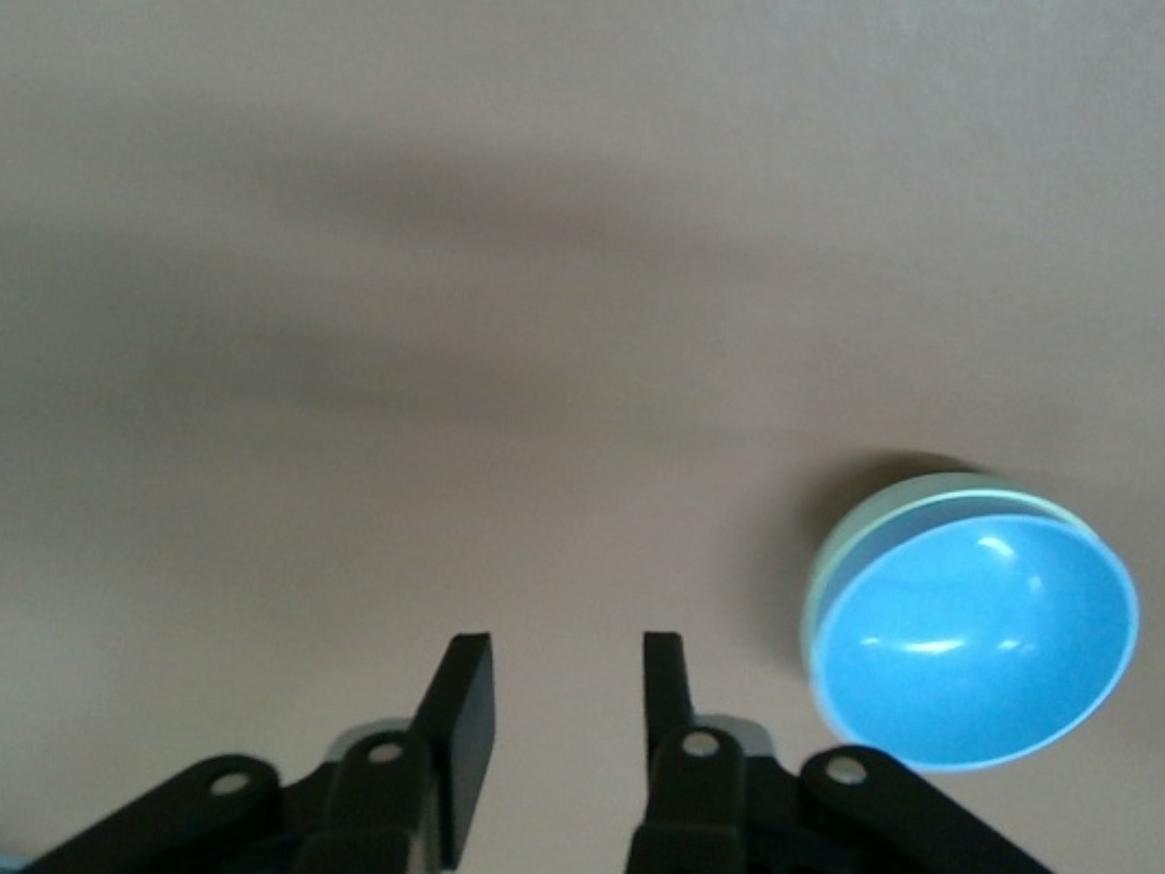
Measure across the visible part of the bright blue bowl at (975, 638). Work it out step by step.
True span ≈ 13.1 cm
Edge pixels: (809, 646), (1132, 639)
Span in pixels = √((1132 - 809)² + (646 - 639)²) = 323 px
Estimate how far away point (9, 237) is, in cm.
36.7
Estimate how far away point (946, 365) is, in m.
0.37
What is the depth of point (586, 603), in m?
0.42
